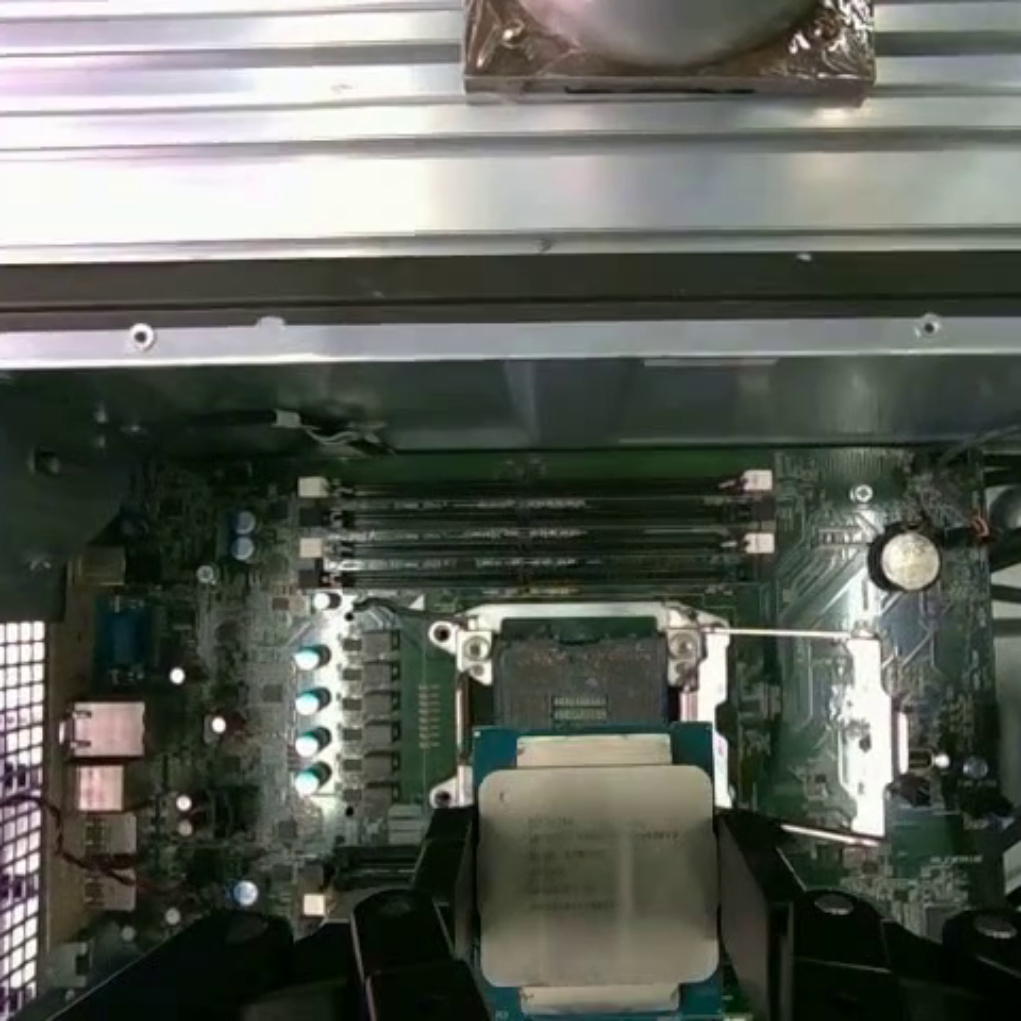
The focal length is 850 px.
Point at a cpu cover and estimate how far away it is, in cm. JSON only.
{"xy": [798, 47], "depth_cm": 32.0}
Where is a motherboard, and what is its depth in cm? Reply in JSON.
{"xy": [311, 637], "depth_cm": 29.1}
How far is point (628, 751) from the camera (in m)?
0.157
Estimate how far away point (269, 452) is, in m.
0.291
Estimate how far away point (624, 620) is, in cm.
28.9
